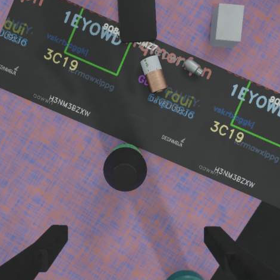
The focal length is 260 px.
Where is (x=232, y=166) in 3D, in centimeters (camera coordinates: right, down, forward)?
(17.8, 5.2, 50.2)

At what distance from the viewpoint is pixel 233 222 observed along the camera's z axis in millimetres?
508

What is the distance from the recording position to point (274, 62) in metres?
0.501

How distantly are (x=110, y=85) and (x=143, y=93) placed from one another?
6.3 cm

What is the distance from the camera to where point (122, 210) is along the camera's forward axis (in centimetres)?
49.8

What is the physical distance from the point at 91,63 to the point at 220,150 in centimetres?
29.6

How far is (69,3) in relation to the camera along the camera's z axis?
0.478 meters

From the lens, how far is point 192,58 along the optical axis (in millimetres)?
492

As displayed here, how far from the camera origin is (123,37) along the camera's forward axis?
47.6 cm

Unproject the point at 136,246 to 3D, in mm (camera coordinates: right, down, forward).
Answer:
(-7, 208, 502)

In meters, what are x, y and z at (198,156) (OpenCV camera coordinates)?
(0.111, 0.032, 0.499)

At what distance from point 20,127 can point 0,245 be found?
9.23 inches

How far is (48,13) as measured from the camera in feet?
1.565

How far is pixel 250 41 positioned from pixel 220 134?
18.3 cm

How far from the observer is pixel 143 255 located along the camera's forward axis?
0.503 meters

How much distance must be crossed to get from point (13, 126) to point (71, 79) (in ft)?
0.472

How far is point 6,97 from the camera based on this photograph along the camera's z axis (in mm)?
481
